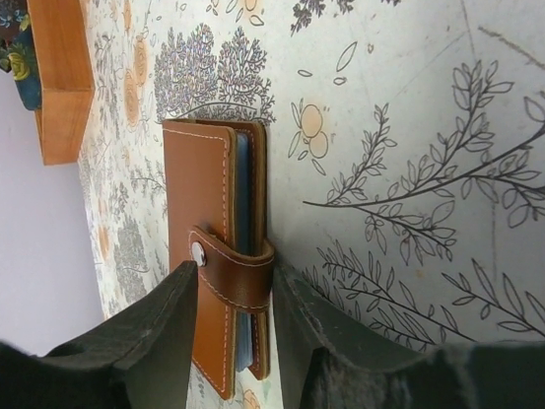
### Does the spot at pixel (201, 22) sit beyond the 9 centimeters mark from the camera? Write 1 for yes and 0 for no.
1

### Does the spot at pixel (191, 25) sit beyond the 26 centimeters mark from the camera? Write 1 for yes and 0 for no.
0

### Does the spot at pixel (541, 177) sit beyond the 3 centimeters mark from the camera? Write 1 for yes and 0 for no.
1

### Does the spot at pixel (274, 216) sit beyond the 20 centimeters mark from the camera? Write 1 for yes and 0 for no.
0

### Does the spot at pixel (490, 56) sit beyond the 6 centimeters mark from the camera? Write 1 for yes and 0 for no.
1

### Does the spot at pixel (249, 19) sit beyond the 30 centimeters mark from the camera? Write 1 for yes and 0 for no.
0

